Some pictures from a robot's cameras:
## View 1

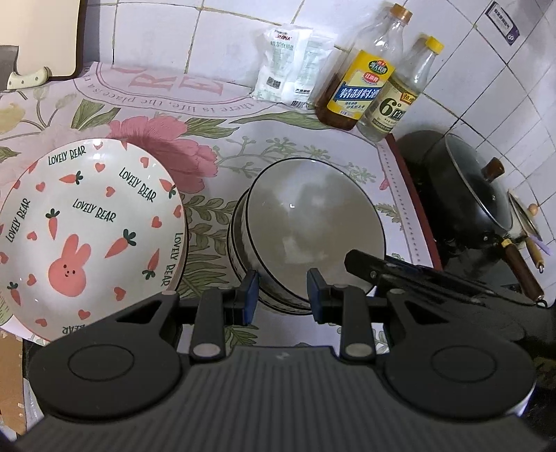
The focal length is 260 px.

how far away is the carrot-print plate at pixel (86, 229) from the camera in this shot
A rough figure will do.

19 cm

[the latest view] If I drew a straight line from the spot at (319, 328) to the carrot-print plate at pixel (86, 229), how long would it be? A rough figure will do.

25 cm

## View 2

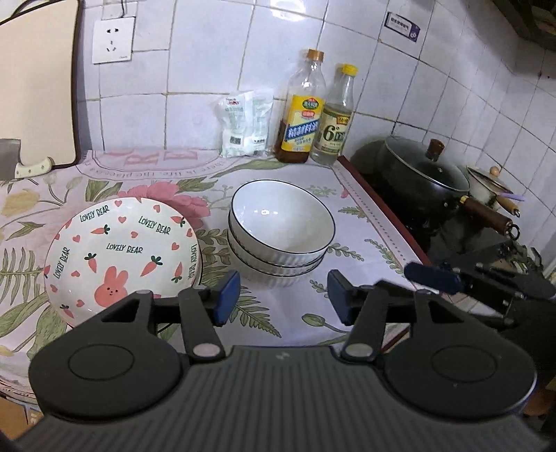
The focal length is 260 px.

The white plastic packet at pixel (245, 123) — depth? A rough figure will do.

51 cm

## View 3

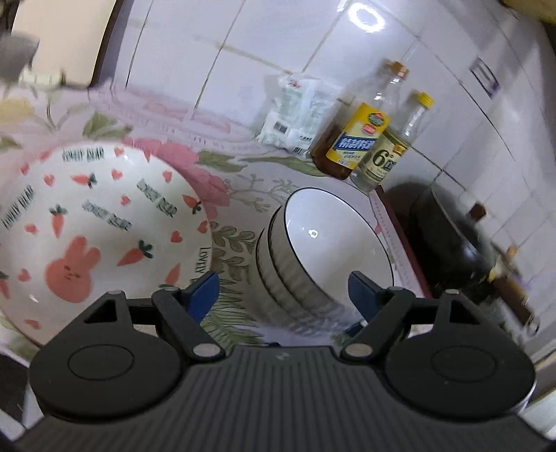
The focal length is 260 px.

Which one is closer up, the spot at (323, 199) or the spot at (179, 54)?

the spot at (323, 199)

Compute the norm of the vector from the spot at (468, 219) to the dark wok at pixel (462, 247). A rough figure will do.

11 cm

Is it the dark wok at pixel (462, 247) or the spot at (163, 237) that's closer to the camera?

the spot at (163, 237)

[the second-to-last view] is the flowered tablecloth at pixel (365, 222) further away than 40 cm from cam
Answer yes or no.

yes

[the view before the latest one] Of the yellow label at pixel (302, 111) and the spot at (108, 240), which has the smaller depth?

the spot at (108, 240)

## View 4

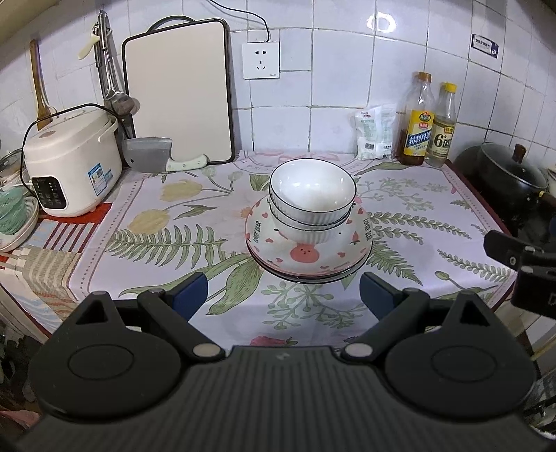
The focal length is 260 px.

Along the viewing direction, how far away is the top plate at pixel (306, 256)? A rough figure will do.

39 cm

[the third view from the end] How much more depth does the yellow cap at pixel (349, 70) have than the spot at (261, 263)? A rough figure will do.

23 cm

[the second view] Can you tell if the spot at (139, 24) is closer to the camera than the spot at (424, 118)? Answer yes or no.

yes

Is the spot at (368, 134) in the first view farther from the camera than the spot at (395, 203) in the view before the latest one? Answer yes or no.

no

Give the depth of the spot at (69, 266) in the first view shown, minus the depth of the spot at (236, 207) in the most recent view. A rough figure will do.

-35 cm

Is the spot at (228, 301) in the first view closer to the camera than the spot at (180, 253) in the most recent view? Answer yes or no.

yes

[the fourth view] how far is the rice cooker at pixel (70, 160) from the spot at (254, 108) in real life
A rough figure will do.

46 cm

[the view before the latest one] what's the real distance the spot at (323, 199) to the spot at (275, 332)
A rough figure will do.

13 cm

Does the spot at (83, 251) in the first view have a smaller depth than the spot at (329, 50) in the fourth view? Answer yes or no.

yes

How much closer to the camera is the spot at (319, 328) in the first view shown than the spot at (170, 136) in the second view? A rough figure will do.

27 cm

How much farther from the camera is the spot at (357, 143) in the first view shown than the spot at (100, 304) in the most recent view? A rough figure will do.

38 cm

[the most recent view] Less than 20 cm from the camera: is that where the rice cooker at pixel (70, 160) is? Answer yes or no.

no

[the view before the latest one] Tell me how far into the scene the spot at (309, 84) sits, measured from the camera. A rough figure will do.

41 cm

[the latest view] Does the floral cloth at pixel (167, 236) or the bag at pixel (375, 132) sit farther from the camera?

the bag

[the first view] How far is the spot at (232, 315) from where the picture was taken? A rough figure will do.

10 cm

